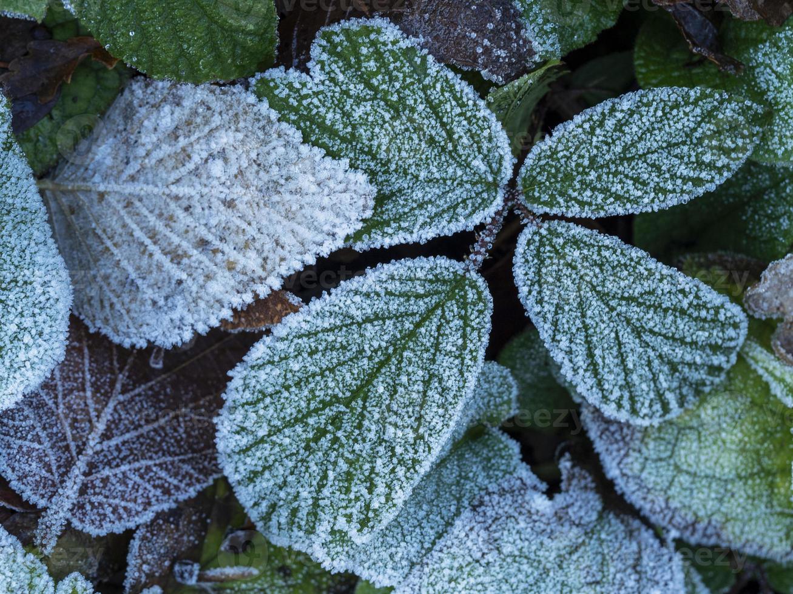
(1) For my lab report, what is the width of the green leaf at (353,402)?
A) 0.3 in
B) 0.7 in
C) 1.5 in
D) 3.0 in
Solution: C)
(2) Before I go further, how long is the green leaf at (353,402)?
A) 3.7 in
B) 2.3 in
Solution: B)
